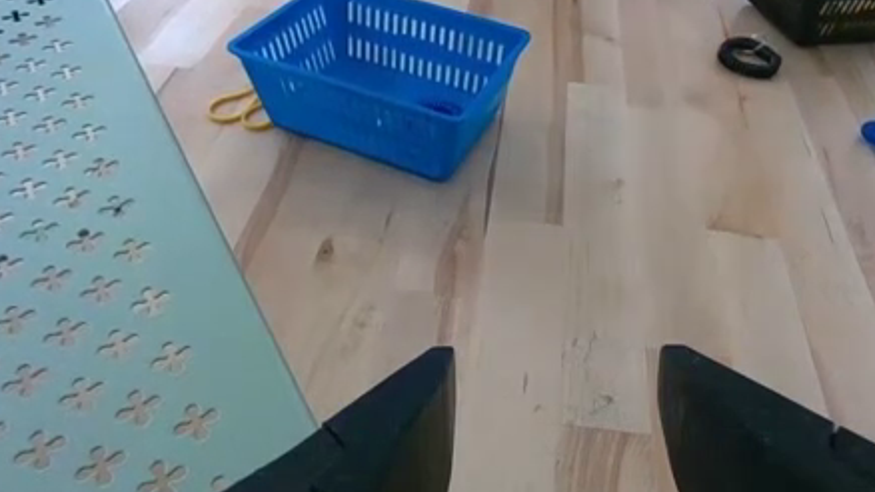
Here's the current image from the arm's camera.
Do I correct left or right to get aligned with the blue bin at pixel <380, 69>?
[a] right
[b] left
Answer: [b]
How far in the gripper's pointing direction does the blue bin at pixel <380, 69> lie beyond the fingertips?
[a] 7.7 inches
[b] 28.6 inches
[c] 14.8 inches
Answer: [c]
